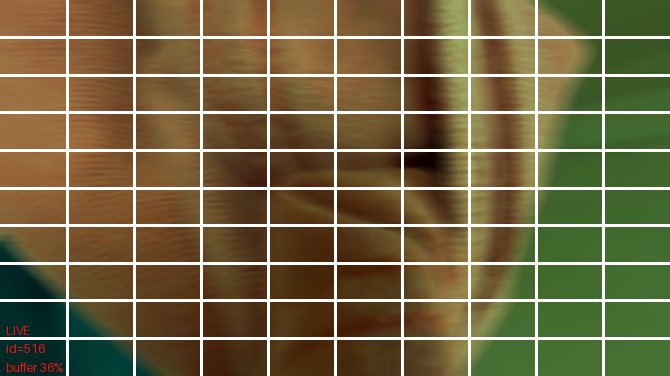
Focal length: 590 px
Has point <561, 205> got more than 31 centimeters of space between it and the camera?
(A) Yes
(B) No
A
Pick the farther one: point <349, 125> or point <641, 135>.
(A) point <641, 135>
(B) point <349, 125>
A
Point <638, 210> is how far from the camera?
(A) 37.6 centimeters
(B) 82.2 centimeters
A
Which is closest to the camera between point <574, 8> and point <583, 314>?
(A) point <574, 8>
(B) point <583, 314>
A
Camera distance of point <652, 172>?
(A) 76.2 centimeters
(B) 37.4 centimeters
B
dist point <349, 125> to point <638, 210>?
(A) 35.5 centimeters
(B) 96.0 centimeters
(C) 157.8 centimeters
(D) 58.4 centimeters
A
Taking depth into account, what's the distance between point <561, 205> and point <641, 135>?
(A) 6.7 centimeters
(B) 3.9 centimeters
A
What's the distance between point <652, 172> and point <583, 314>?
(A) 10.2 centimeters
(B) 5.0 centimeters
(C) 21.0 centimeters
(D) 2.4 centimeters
A
